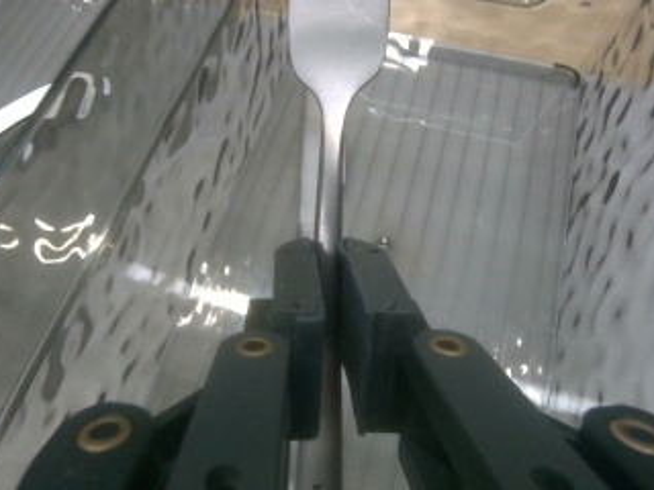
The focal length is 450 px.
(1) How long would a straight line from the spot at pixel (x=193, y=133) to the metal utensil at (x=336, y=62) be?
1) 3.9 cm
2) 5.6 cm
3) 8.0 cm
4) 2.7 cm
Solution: 3
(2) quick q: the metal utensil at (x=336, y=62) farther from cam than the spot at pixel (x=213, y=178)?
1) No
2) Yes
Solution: 1
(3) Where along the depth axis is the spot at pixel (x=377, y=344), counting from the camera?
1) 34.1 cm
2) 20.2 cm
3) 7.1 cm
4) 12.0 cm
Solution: 3
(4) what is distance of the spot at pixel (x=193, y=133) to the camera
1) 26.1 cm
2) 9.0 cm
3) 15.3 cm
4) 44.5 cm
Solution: 3
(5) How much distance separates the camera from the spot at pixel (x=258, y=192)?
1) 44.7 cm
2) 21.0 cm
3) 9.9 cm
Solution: 2
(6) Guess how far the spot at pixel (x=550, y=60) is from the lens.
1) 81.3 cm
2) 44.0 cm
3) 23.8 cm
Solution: 3
